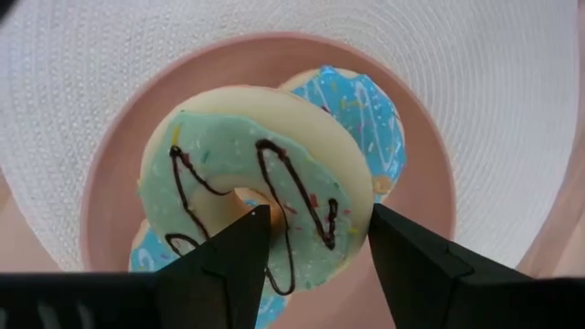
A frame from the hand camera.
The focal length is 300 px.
sideways move needed to align with the pale-green iced donut at x=256, y=183 (cm)?
Answer: 2 to the left
From the gripper's perspective, how far above or below its aim is the pale-green iced donut at x=256, y=183 (cm)?
Answer: 2 up
